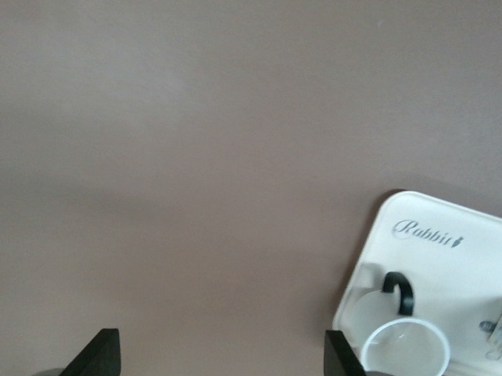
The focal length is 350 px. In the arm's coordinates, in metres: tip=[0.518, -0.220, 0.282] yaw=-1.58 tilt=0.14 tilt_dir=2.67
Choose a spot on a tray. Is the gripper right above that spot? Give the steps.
Tray: at (460, 254)
Where the gripper would land: (248, 219)
Offset right in the image ≈ 0.267 m
Offset up in the image ≈ -0.049 m
Image right, in the arm's axes = (cos(yaw), sin(yaw)) = (cos(-1.58), sin(-1.58)) = (-0.009, -1.000)
Image up, in the arm's axes = (-sin(yaw), cos(yaw)) = (1.000, -0.009)
Move = offset right × image right + offset up × image up = 0.267 × (-0.009, -1.000) + (-0.049) × (1.000, -0.009) = (-0.051, -0.267) m
Target = tip + move = (0.518, -0.220) + (-0.051, -0.267) = (0.467, -0.487) m
Length of the move = √((-0.051)² + (-0.267)²) = 0.272 m
Lined up (within 0.02 m)? 0.272 ≥ 0.02, so no
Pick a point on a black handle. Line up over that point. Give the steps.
Black handle: at (393, 279)
Where the gripper would land: (248, 219)
Offset right in the image ≈ 0.171 m
Offset up in the image ≈ -0.064 m
Image right, in the arm's axes = (cos(yaw), sin(yaw)) = (cos(-1.58), sin(-1.58)) = (-0.009, -1.000)
Image up, in the arm's axes = (-sin(yaw), cos(yaw)) = (1.000, -0.009)
Move = offset right × image right + offset up × image up = 0.171 × (-0.009, -1.000) + (-0.064) × (1.000, -0.009) = (-0.066, -0.170) m
Target = tip + move = (0.518, -0.220) + (-0.066, -0.170) = (0.452, -0.390) m
Length of the move = √((-0.066)² + (-0.170)²) = 0.182 m
Lined up before moving (within 0.02 m)? 0.182 ≥ 0.02, so no
